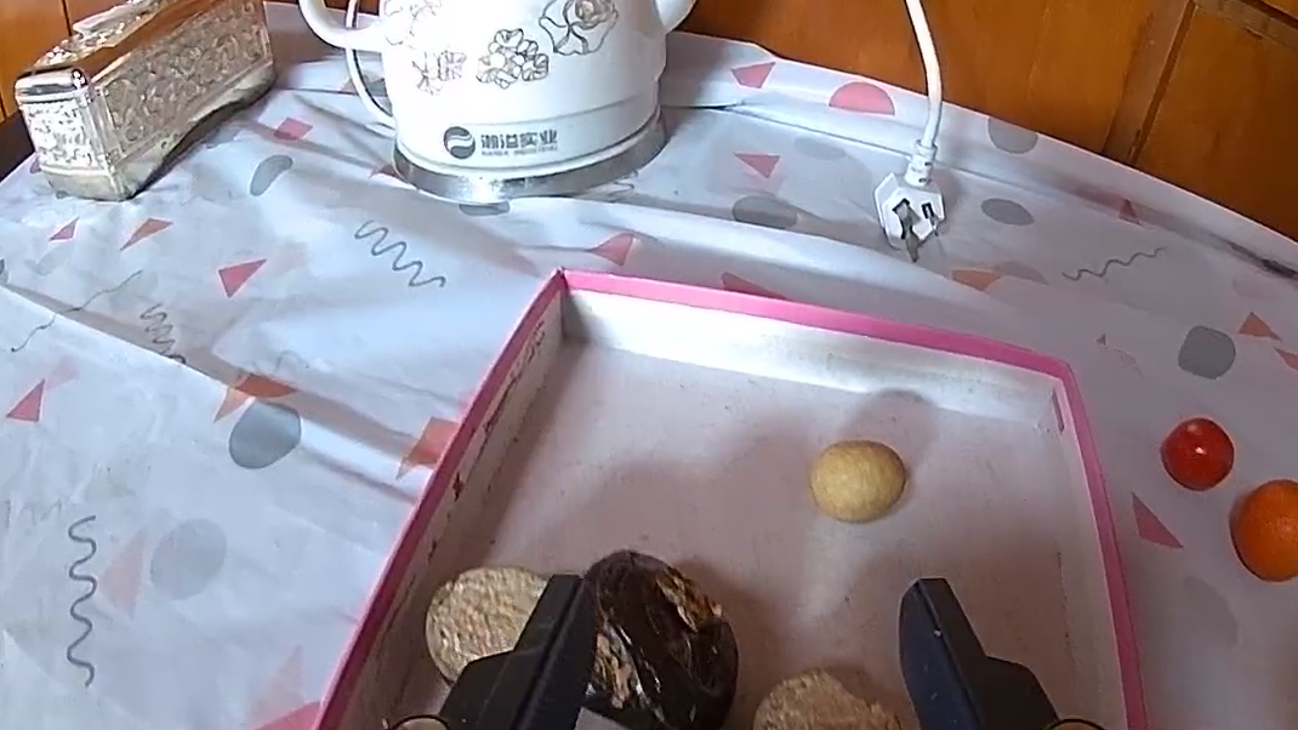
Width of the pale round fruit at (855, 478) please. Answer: 0.030 metres
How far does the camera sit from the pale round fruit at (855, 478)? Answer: 0.215 metres
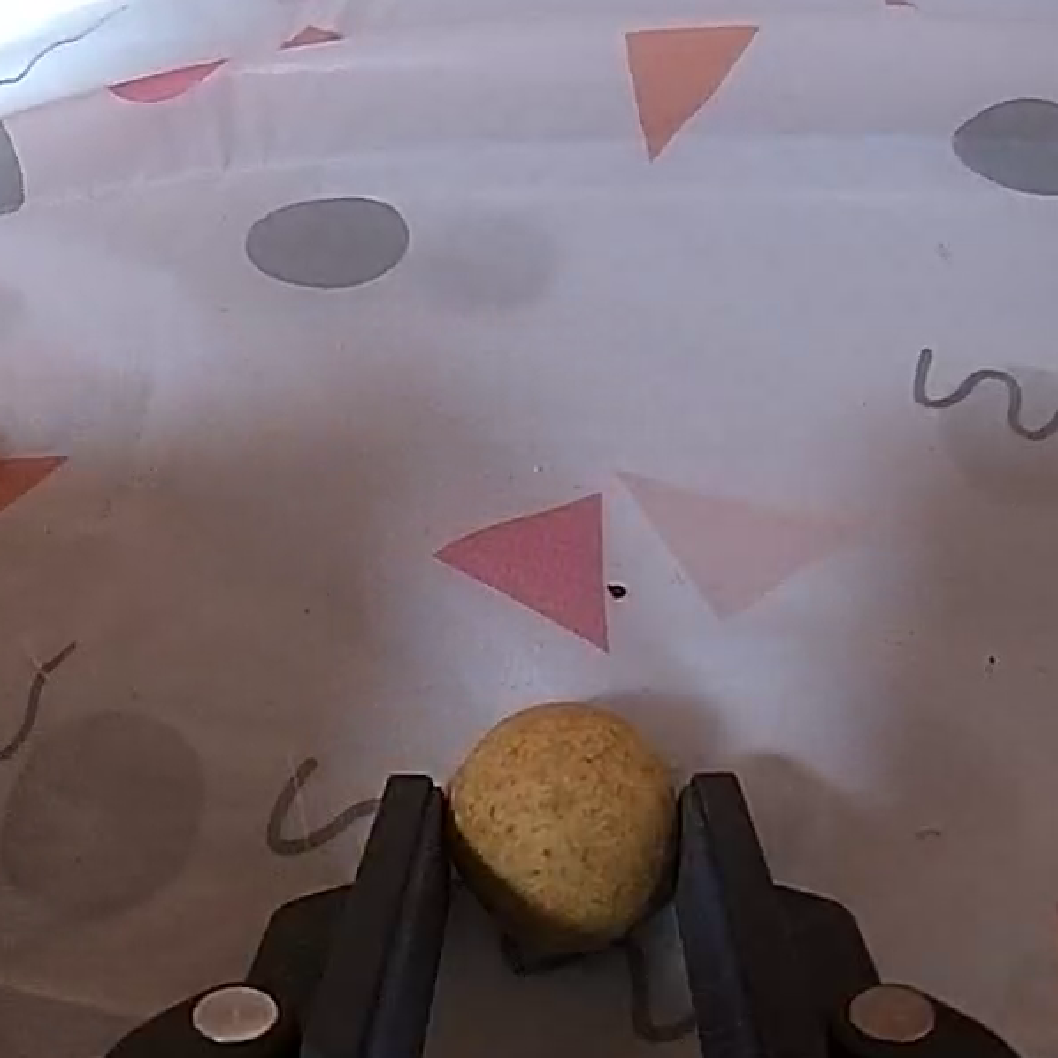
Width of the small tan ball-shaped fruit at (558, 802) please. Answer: 0.024 metres
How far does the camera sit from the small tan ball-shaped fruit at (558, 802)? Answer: 0.111 metres
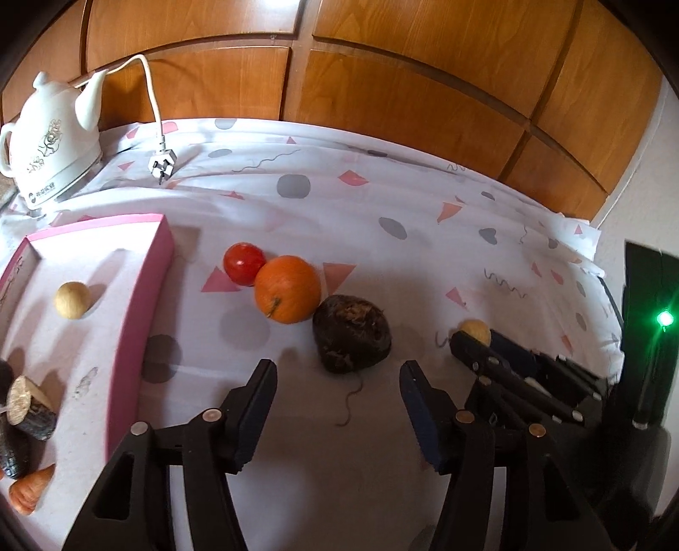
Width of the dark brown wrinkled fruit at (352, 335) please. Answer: 0.043 metres
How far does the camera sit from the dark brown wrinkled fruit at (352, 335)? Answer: 0.138 metres
